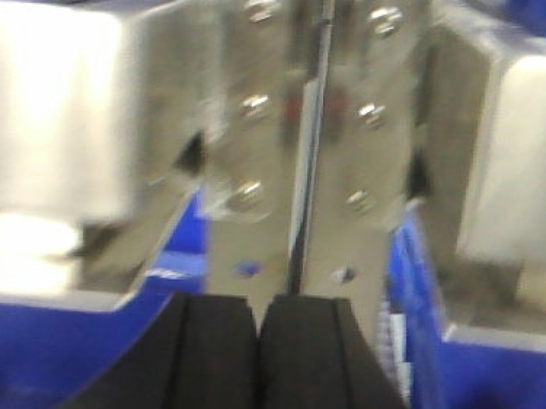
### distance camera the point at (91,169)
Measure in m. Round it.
0.22

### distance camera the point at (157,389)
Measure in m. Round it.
0.09

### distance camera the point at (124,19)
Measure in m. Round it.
0.21

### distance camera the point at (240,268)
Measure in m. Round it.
0.40

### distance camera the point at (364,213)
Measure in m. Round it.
0.38

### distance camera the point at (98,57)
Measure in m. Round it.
0.21

